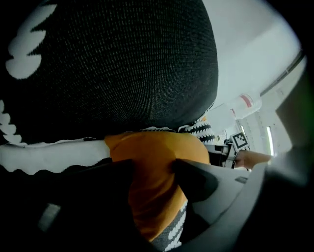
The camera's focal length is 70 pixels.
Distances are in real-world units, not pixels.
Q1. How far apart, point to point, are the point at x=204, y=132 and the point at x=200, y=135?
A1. 0.039 meters

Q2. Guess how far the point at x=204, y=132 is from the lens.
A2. 0.389 meters

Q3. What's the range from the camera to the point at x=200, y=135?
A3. 0.383 meters

